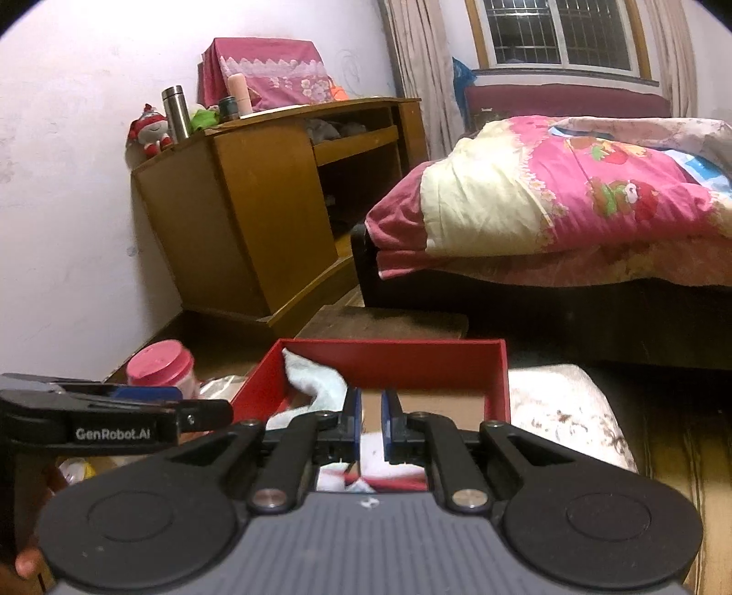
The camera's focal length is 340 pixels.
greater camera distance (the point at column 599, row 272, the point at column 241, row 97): The point at column 241, row 97
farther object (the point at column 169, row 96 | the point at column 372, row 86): The point at column 372, row 86
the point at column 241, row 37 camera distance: 37.4 inches
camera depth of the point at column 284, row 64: 45.9 inches
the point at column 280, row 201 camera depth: 33.2 inches
